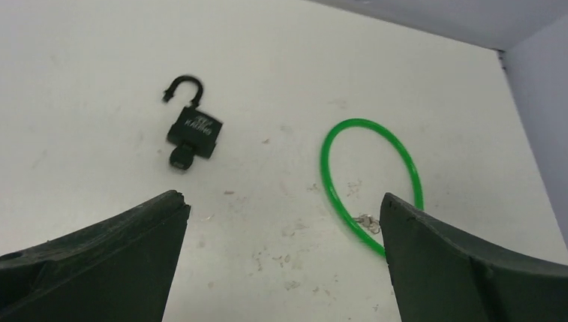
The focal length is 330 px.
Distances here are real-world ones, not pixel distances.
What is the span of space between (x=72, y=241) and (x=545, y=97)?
38.20 inches

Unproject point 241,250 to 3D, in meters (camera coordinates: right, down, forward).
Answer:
(-0.051, 0.109, 0.398)

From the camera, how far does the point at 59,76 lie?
1.247 feet

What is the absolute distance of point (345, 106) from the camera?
1.772 ft

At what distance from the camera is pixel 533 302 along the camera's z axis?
0.169 ft

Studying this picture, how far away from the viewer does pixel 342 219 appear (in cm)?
46.7

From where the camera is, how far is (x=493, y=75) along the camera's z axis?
0.76m

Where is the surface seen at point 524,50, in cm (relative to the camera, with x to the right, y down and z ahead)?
(61.3, -28.1, 80.4)

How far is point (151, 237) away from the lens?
11.4cm

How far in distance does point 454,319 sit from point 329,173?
39.4 centimetres

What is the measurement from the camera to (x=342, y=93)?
547 millimetres

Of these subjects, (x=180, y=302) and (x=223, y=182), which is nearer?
(x=180, y=302)

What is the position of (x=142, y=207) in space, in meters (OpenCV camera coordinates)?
(-0.051, 0.017, 0.120)

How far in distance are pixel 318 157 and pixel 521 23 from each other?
65.5cm

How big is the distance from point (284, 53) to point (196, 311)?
390 millimetres

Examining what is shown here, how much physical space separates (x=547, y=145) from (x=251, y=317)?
0.79 metres

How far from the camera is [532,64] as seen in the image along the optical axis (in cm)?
78.3

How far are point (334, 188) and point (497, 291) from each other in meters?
0.41

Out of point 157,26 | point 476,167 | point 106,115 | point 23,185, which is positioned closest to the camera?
point 23,185

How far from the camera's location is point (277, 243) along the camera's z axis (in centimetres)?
41.8

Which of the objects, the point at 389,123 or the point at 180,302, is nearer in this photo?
the point at 180,302

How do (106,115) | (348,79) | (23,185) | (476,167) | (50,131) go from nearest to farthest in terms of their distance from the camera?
1. (23,185)
2. (50,131)
3. (106,115)
4. (348,79)
5. (476,167)

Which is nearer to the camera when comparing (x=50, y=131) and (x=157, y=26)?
(x=50, y=131)
